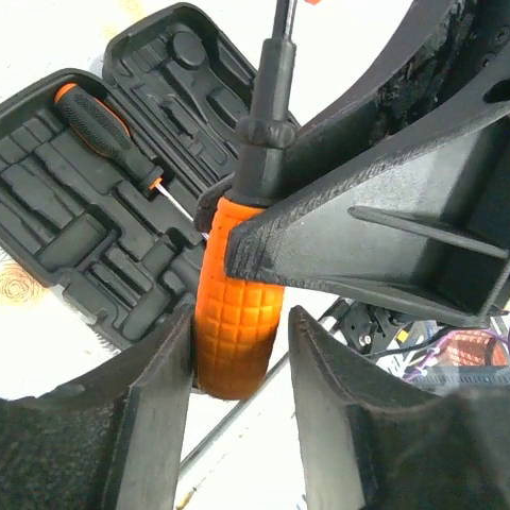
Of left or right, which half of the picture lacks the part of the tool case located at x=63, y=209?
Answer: right
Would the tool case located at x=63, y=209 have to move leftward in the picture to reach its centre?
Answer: no
